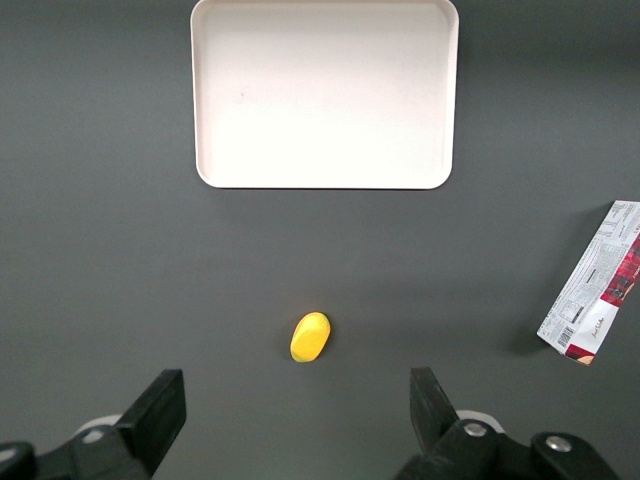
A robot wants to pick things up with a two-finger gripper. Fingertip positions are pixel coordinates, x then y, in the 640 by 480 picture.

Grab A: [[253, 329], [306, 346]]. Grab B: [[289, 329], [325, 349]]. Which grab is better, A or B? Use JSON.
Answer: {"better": "B", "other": "finger_hits_object"}

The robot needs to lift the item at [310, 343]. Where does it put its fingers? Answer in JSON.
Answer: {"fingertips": [[290, 326], [330, 343]]}

